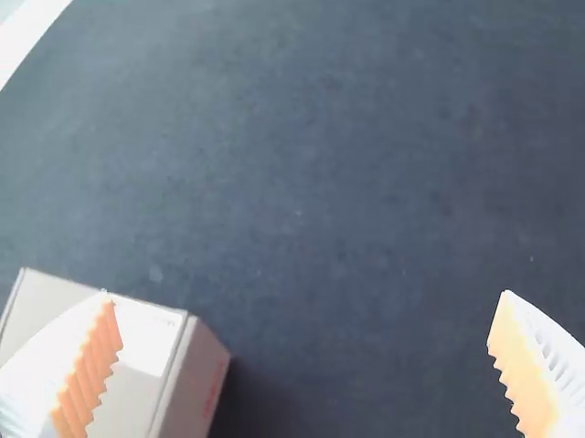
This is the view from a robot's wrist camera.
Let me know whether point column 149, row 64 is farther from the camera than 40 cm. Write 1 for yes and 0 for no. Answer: 1
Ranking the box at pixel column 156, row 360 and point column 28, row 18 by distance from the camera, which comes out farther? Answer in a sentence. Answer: Ranking the box at pixel column 156, row 360 and point column 28, row 18 by depth, the farther comes out as point column 28, row 18.
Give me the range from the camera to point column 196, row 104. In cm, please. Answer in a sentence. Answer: The camera sees point column 196, row 104 at a depth of 57.5 cm.
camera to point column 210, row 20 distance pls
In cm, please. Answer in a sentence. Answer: The z-distance from the camera to point column 210, row 20 is 68.2 cm.
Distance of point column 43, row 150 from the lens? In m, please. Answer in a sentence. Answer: Point column 43, row 150 appears at a camera distance of 0.586 m.
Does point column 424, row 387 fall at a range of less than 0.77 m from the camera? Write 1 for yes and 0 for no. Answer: 1
